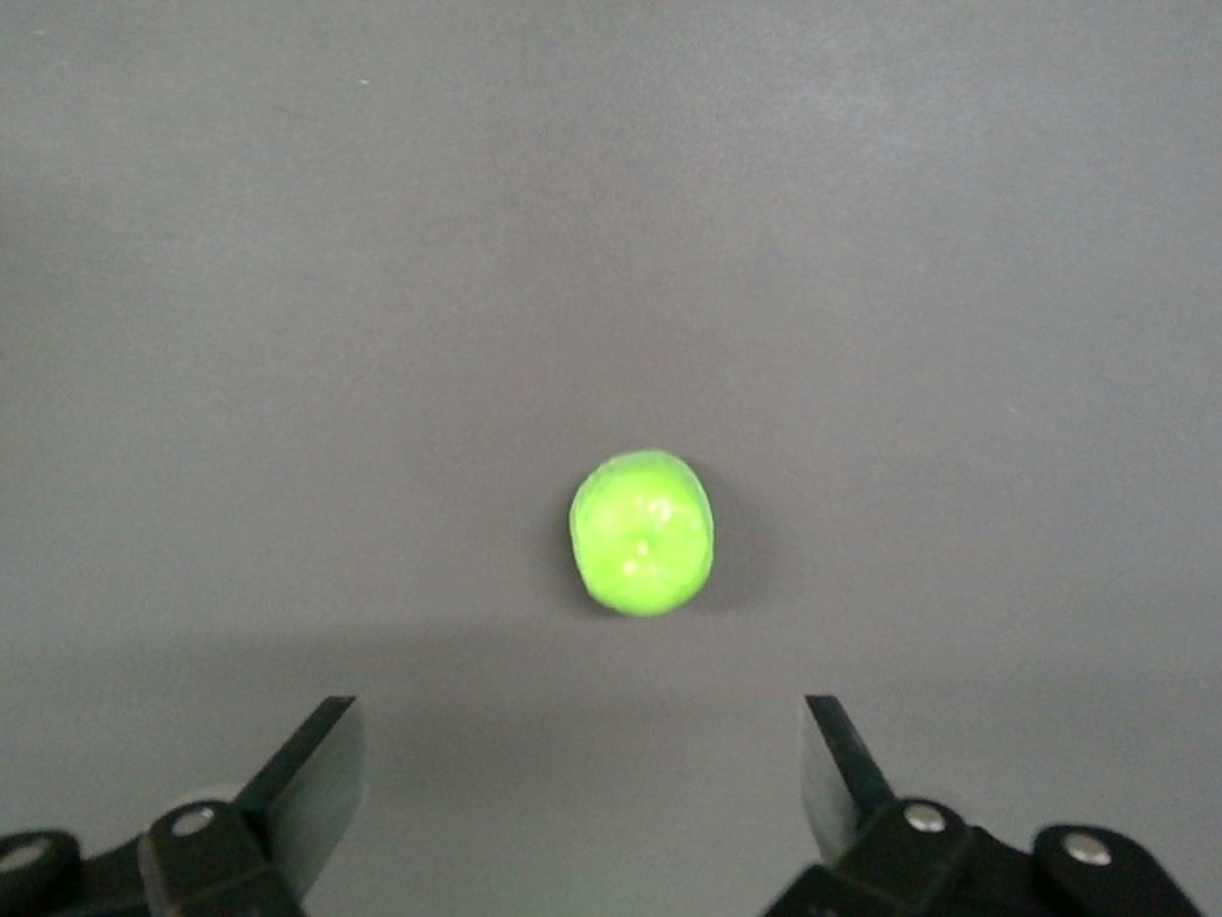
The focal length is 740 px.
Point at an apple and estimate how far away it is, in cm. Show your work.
Location: (640, 532)
Edges: (623, 456), (663, 613)
Size in the image = √((663 - 623)² + (613 - 456)²) = 162 px
Real size ≈ 7.6 cm
Depth = focal length · real size / size in the image = 740 · 7.6 / 162 = 34.7 cm
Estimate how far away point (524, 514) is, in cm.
39.3
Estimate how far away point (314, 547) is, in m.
0.40
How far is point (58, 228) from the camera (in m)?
0.38
